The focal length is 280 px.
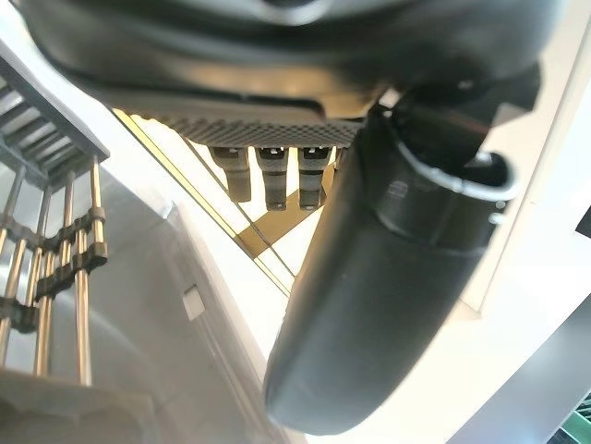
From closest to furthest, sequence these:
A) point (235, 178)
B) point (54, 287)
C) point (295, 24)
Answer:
point (295, 24) < point (235, 178) < point (54, 287)

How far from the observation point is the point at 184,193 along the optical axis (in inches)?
21.92

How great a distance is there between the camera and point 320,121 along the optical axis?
0.207ft

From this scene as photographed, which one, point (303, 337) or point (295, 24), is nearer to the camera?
point (295, 24)

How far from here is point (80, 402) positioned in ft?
0.404

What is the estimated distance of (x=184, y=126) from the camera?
2.64 inches

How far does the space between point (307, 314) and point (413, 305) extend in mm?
25

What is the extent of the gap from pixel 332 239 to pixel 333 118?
1.04 inches

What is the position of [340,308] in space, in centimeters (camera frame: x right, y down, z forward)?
(0.7, 1.7, 6.4)

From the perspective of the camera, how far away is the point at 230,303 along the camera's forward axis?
1.166ft

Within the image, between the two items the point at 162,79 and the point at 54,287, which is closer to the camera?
the point at 162,79

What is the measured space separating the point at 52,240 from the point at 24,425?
0.251 meters

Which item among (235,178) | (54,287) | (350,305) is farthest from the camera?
(54,287)

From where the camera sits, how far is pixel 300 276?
0.236 feet

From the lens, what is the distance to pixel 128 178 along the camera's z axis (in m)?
0.440

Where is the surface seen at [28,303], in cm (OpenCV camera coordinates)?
(-22.7, 5.7, 22.9)

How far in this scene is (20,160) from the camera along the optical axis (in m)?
0.336

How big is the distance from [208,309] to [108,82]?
339 mm

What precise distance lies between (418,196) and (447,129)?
15mm

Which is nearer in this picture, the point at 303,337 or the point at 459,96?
the point at 459,96

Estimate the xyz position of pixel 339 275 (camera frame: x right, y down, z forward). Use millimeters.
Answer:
(7, 9, 61)

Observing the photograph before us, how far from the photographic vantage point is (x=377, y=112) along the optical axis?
56 millimetres
